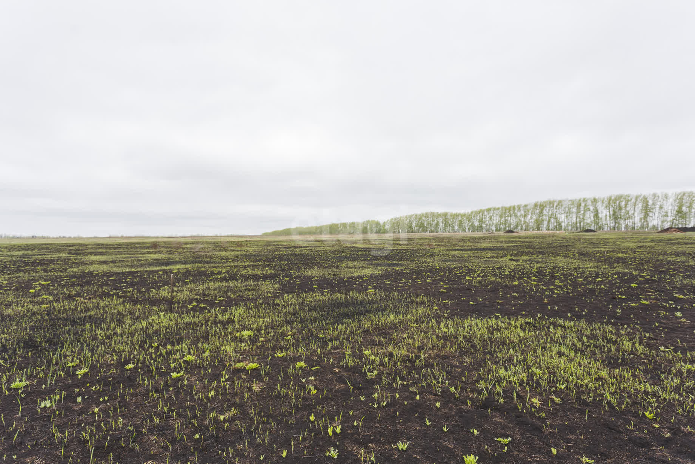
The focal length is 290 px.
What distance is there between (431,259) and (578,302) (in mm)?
22002

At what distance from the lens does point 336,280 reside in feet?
70.8

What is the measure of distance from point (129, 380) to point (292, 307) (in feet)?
23.7

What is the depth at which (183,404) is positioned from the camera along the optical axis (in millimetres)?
6033

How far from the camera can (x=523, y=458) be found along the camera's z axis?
14.7 ft

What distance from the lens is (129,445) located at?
4.86m

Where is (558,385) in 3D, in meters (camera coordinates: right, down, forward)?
(4.81, 3.51, 6.48)

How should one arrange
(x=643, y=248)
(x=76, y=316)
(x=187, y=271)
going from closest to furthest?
1. (x=76, y=316)
2. (x=187, y=271)
3. (x=643, y=248)

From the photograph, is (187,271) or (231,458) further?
(187,271)

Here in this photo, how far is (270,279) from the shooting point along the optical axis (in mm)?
22187

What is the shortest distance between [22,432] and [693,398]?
1299 cm

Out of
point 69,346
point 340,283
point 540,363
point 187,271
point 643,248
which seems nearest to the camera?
point 540,363

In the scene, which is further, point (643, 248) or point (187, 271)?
point (643, 248)

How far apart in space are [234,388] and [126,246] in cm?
8096

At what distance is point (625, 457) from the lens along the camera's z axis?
4.43m

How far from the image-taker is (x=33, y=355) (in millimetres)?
8535

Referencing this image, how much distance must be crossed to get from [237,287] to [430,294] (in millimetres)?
12097

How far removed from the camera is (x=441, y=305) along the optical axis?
44.9 feet

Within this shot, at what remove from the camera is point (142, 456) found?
15.2ft

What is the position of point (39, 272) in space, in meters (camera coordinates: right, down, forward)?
(-27.21, 3.71, 25.61)

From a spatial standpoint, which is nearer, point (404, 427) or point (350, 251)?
point (404, 427)

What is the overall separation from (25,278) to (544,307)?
35.5m

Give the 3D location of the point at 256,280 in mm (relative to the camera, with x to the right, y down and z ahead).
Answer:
(-6704, 3694, 21274)
